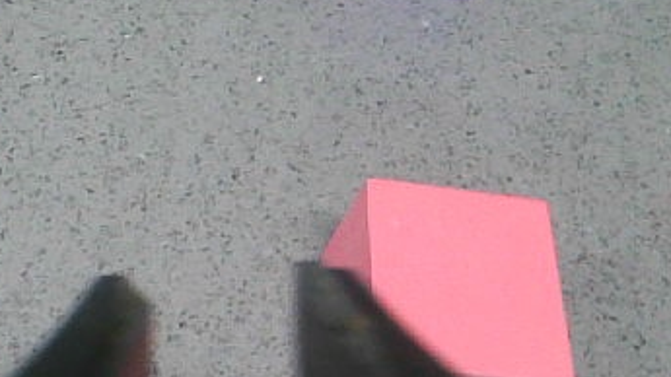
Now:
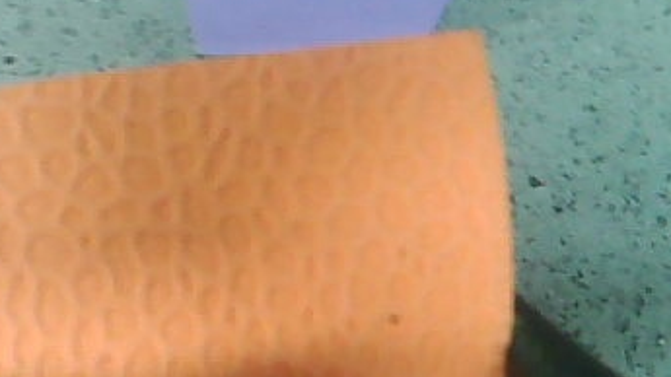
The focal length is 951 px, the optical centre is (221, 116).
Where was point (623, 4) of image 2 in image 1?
out of view
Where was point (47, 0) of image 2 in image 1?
out of view
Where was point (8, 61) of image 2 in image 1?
out of view
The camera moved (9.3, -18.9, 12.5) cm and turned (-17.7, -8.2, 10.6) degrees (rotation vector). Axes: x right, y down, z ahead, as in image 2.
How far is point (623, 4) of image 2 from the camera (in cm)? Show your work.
In image 1: out of view, so can't triangulate
Estimated depth: about 25.2 cm
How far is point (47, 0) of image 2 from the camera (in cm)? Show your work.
In image 1: out of view, so can't triangulate
Estimated depth: about 26.0 cm
